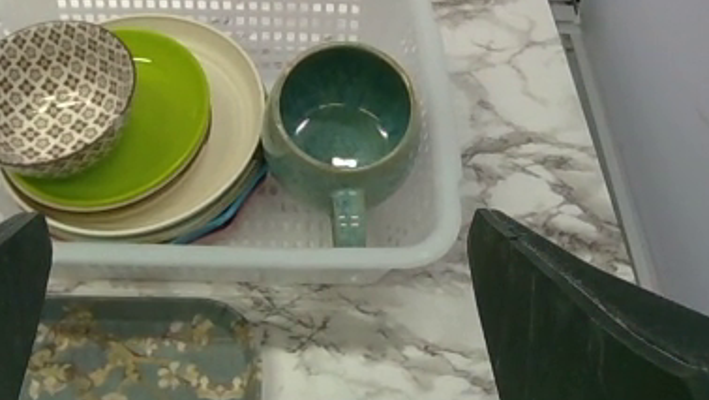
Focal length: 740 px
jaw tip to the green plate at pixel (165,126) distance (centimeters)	37.1
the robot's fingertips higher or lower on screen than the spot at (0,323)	higher
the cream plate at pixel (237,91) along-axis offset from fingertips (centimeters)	29.7
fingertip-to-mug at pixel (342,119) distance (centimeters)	36.8
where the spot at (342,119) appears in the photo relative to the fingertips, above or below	above
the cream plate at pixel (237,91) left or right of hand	left
